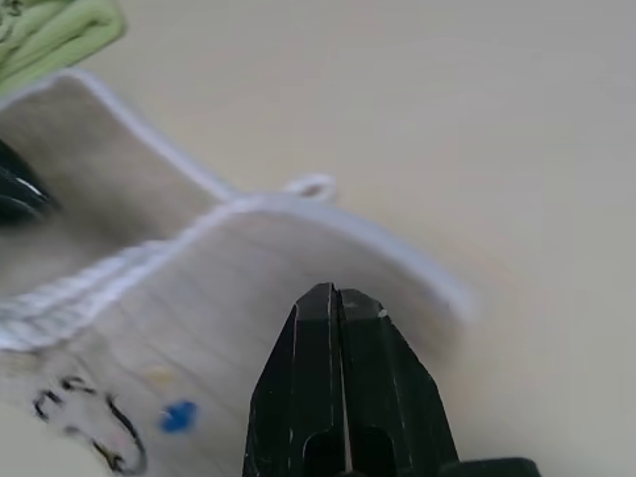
- Let me know the depth of the surface at (206,33). Give it in inches.
= 13
- Is the surface at (163,385) located more distant from the camera compared to the surface at (343,326)? Yes or no?
= yes
- In three-dimensional space, how far apart are the surface at (163,385) and the surface at (61,70)? Give it in inches.
= 10
- How far off is the surface at (574,223) from whoever took this picture? Give it in inches.
= 8
